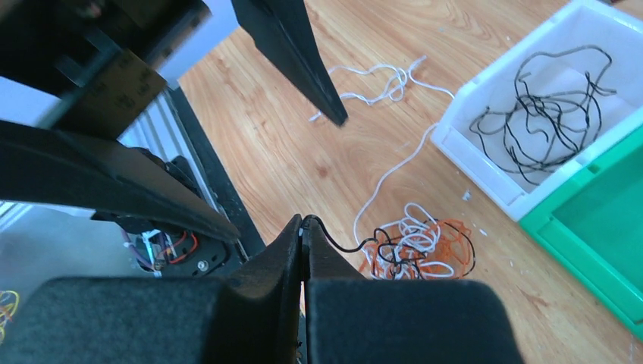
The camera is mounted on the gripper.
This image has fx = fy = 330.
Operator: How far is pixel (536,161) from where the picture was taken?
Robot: 33.1 centimeters
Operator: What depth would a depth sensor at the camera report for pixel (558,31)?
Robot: 30.6 centimeters
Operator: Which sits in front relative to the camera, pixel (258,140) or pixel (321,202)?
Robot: pixel (321,202)
